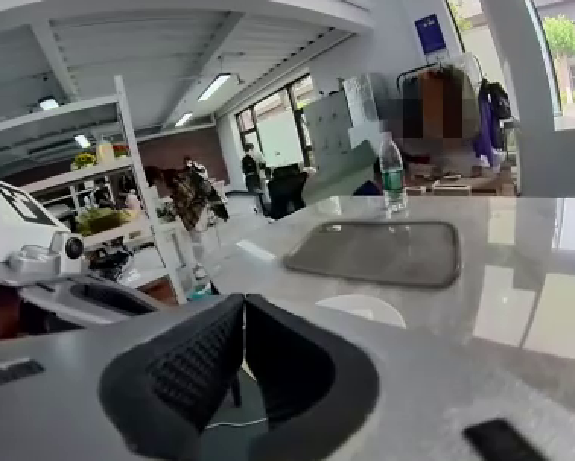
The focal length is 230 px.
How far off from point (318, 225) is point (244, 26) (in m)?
3.030

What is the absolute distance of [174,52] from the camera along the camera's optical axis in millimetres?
2239

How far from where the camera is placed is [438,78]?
6.851 ft

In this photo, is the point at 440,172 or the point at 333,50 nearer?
the point at 440,172

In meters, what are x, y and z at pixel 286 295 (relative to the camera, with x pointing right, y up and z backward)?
(0.000, -0.123, -0.439)

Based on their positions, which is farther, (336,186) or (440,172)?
(336,186)

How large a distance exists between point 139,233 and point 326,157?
3024 millimetres

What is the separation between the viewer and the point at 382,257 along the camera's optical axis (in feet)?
1.572

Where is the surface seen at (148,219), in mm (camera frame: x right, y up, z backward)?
(-903, 40, -1331)

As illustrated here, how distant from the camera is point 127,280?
4.395 ft

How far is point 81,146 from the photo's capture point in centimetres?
364.2

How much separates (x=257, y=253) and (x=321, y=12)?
284.2 cm

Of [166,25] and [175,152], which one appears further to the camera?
[175,152]

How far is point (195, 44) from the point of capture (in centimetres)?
224.1

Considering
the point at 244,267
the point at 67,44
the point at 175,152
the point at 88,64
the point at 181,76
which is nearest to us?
the point at 244,267

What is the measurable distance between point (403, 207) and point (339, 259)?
1.001ft

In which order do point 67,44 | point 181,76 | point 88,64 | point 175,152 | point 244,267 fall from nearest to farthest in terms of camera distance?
point 244,267
point 67,44
point 88,64
point 181,76
point 175,152

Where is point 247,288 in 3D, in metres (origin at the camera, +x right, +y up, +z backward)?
(-0.082, -0.123, -0.483)

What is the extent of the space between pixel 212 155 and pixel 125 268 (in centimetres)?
441.9

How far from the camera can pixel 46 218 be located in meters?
0.141

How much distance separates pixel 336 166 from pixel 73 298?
3.723 metres

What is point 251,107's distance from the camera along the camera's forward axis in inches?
188.11

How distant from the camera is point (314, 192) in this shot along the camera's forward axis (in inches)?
155.24
